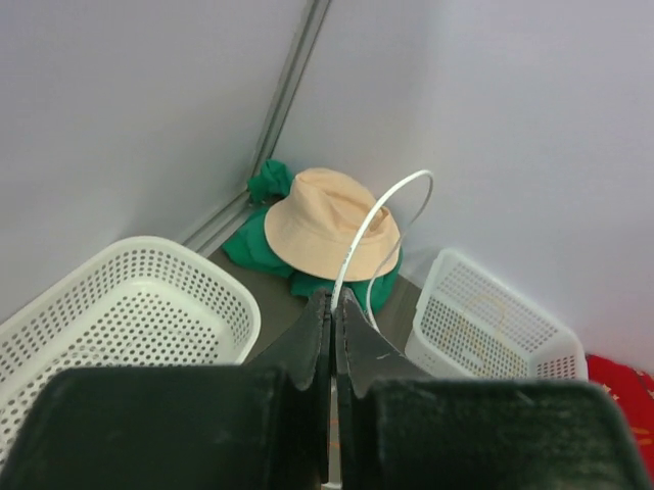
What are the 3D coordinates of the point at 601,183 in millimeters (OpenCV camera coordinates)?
(435, -101, 638)

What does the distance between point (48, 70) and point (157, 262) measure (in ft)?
1.095

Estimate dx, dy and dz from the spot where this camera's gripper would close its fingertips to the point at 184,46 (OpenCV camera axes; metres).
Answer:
(-0.163, -0.238, 0.285)

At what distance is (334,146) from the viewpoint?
0.799 meters

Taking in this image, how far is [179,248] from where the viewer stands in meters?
0.587

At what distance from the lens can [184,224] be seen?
28.83 inches

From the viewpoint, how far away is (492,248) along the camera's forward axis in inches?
31.00

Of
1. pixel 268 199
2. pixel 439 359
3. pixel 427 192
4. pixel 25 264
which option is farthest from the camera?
pixel 268 199

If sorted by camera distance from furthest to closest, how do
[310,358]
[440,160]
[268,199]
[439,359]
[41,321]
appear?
[268,199], [440,160], [439,359], [41,321], [310,358]

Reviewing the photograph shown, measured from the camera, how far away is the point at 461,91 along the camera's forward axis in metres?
0.645

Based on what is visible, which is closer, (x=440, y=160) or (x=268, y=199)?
(x=440, y=160)

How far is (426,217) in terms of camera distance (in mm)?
807

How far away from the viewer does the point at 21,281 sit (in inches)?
16.93

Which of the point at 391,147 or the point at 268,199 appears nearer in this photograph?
the point at 391,147

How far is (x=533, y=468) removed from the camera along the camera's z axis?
0.029 meters

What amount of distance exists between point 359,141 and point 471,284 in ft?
1.233

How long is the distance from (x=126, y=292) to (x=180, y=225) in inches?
6.72

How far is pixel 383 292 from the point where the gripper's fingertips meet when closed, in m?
0.601

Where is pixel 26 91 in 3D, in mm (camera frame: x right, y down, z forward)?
(-235, -119, 303)

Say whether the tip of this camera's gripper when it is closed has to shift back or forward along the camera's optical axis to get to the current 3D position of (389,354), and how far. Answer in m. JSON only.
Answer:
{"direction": "back", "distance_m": 0.065}

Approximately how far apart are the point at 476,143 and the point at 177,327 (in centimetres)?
57.1

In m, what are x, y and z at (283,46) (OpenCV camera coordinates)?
(-0.080, -0.327, 0.650)

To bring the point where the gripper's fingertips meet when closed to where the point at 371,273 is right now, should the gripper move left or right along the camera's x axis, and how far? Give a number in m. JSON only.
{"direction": "right", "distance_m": 0.063}

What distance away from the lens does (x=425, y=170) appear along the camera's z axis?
2.297ft

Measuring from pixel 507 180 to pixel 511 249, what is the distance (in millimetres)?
149

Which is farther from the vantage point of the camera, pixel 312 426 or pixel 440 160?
pixel 440 160

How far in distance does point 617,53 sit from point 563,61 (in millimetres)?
64
